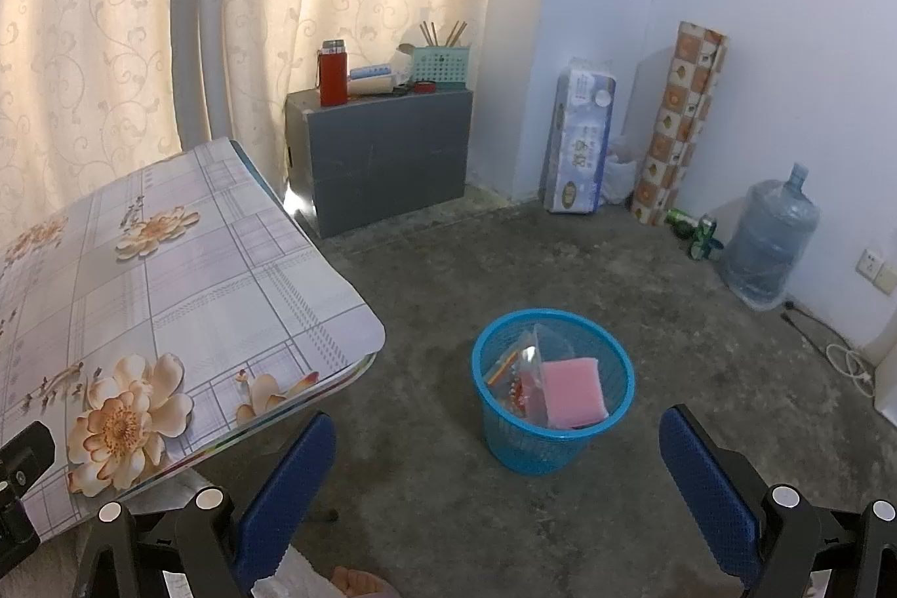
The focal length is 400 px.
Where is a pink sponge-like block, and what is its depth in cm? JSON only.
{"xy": [573, 393], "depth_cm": 53.4}
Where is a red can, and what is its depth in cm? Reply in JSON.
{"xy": [332, 62], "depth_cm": 82.2}
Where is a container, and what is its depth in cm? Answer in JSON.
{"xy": [781, 219], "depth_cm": 92.4}
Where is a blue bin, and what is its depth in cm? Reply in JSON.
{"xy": [522, 446], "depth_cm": 54.4}
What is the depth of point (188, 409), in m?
0.173
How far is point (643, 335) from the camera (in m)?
0.925
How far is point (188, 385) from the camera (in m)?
0.184
